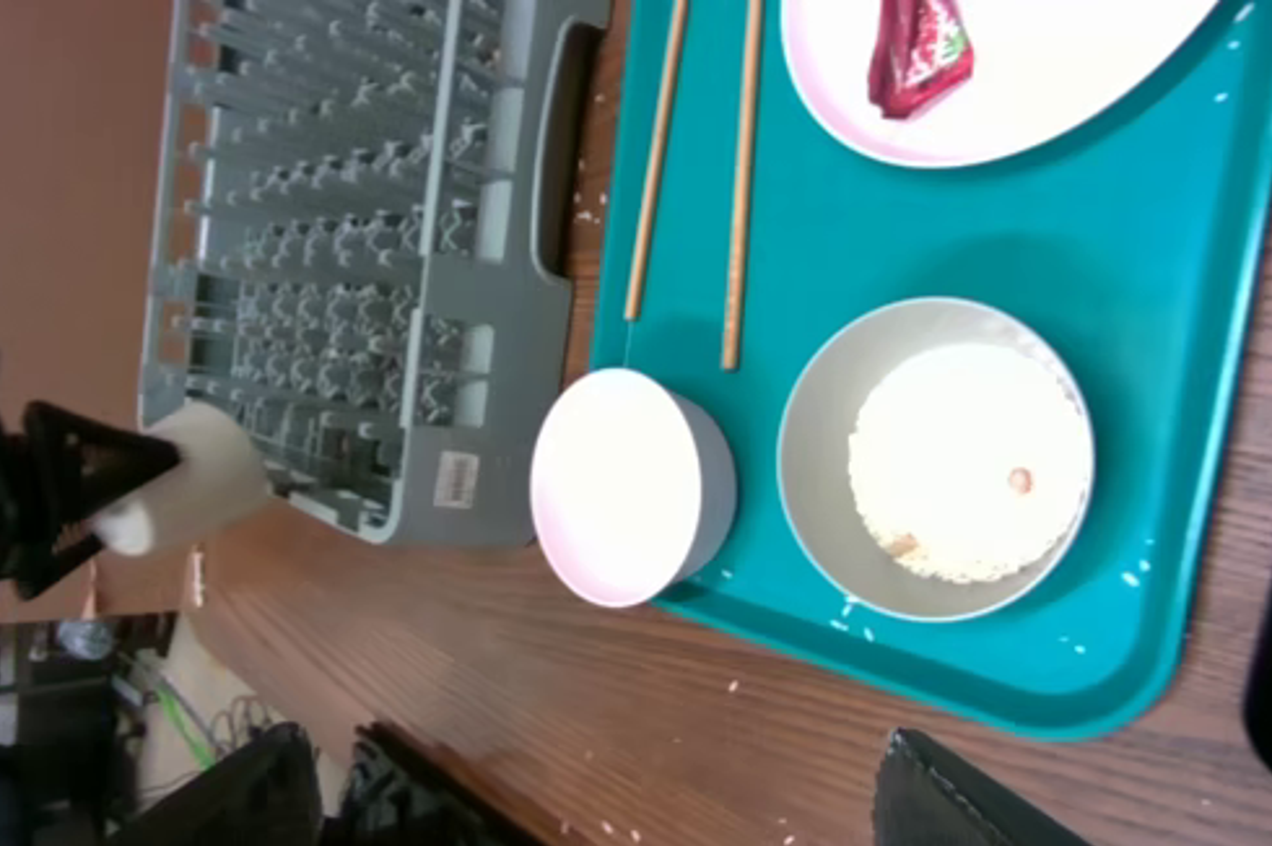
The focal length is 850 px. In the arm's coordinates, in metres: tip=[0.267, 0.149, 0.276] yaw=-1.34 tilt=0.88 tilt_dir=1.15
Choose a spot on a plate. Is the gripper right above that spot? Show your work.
Plate: at (1070, 53)
Where the gripper would land: (1148, 596)
Offset right in the picture: about -0.017 m
Offset up in the picture: about 0.203 m
Picture right, in the arm's axes = (cos(yaw), sin(yaw)) = (cos(-1.34), sin(-1.34)) = (0.229, -0.973)
Picture up, in the arm's axes = (-sin(yaw), cos(yaw)) = (0.973, 0.229)
Move = offset right * picture right + offset up * picture up = -0.017 * (0.229, -0.973) + 0.203 * (0.973, 0.229) = (0.194, 0.063) m
New position = tip + move = (0.267, 0.149) + (0.194, 0.063) = (0.461, 0.212) m
Length of the move = sqrt(0.194^2 + 0.063^2) = 0.204 m
Lined up (within 0.02 m)? 0.204 >= 0.02, so no
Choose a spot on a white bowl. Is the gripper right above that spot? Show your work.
White bowl: at (632, 465)
Where the gripper would land: (1148, 596)
Offset right in the picture: about -0.233 m
Offset up in the picture: about 0.055 m
Picture right, in the arm's axes = (cos(yaw), sin(yaw)) = (cos(-1.34), sin(-1.34)) = (0.229, -0.973)
Picture up, in the arm's axes = (-sin(yaw), cos(yaw)) = (0.973, 0.229)
Move = offset right * picture right + offset up * picture up = -0.233 * (0.229, -0.973) + 0.055 * (0.973, 0.229) = (0.000, 0.239) m
New position = tip + move = (0.267, 0.149) + (0.000, 0.239) = (0.267, 0.388) m
Length of the move = sqrt(0.000^2 + 0.239^2) = 0.239 m
Lined up (within 0.02 m)? 0.239 >= 0.02, so no
